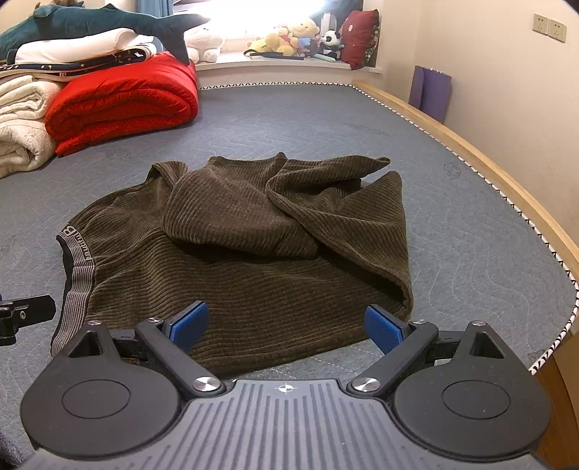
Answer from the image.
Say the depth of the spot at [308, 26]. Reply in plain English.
The distance from the camera to the spot at [308, 26] is 46.8 in.
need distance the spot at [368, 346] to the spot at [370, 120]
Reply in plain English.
Between the spot at [368, 346] and the spot at [370, 120], the distance is 32.7 in.
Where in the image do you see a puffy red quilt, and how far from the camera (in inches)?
[123, 101], 25.4 in
